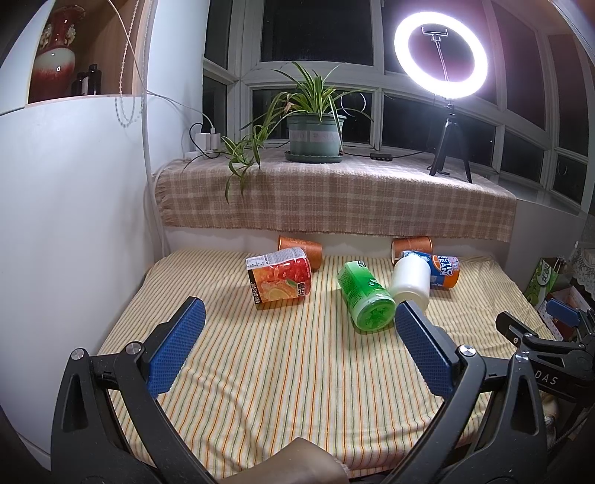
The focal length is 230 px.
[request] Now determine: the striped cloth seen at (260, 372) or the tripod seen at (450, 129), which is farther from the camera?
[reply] the tripod
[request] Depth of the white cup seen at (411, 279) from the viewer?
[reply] 32.7 centimetres
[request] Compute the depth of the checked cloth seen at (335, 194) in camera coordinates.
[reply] 45.3 centimetres
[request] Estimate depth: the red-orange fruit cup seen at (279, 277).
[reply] 34.7 centimetres
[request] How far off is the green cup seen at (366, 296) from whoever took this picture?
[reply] 30.8 centimetres
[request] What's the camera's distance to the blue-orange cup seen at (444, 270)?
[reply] 37.8 centimetres
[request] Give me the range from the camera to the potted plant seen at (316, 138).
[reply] 49.9 centimetres
